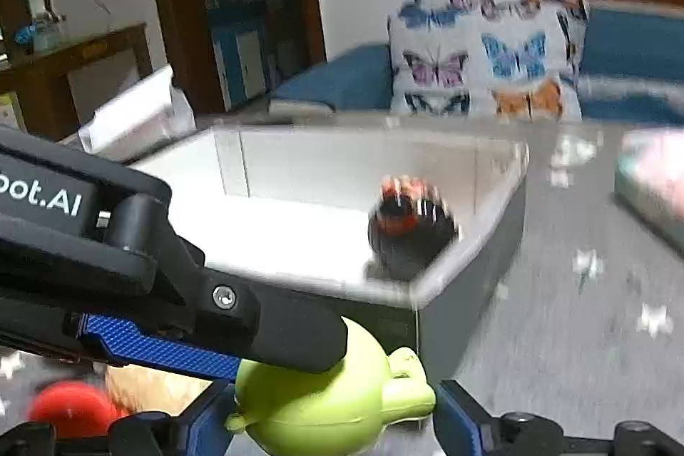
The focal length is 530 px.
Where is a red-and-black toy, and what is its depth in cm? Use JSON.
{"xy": [409, 215], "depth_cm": 28.2}
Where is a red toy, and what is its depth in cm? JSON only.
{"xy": [70, 404], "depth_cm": 20.9}
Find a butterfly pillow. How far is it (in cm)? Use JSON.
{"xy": [484, 48], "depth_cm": 151.1}
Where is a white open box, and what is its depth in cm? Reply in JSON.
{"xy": [477, 226], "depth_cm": 23.9}
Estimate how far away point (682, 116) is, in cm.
144.1
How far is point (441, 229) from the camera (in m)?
0.28
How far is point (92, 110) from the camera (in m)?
2.78
